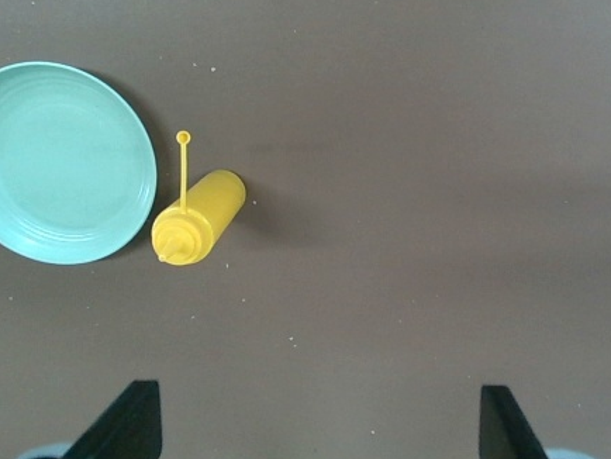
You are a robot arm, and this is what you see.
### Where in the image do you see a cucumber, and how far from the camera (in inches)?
This image doesn't seem to have a cucumber in it.

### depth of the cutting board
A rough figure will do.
I don't see any cutting board in this image.

### What's the range from the camera to pixel (109, 317)? A rough figure will do.
approximately 24 inches

### Any mint-green plate in view? Return a boolean.
true

